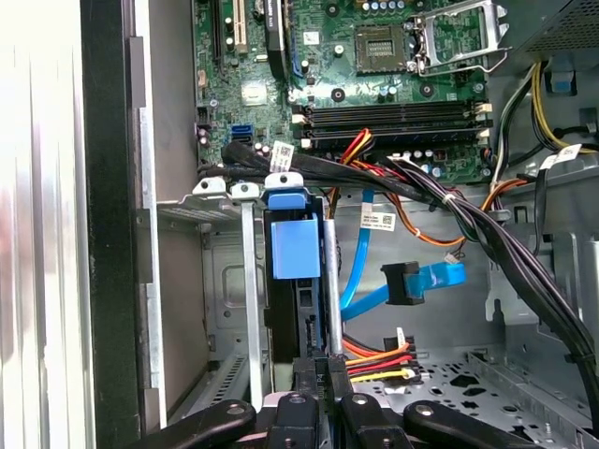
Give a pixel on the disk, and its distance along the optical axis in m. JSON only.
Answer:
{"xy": [295, 247], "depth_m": 0.168}

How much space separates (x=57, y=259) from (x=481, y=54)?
39.8cm

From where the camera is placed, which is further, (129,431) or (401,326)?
(401,326)

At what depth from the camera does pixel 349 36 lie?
313mm

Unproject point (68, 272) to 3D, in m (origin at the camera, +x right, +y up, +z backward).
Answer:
(-0.203, -0.039, -0.326)

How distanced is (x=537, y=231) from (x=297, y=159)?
158mm

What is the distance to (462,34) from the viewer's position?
308 millimetres

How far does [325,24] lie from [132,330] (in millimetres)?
285

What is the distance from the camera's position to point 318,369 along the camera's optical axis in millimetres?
151

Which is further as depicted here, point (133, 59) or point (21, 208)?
point (21, 208)

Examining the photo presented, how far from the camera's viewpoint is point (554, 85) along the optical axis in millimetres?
318

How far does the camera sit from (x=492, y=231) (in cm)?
22.7

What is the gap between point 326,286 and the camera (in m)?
0.178

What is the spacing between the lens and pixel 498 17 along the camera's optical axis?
28.6cm

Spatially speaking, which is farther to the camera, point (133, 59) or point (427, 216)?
point (427, 216)

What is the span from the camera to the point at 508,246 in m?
0.217

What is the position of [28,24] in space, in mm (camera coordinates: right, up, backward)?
(-246, 186, -336)

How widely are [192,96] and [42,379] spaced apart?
11.04 inches
